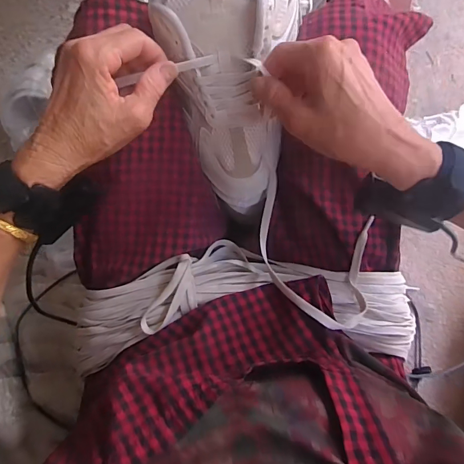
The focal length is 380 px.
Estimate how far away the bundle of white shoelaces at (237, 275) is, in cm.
37.4
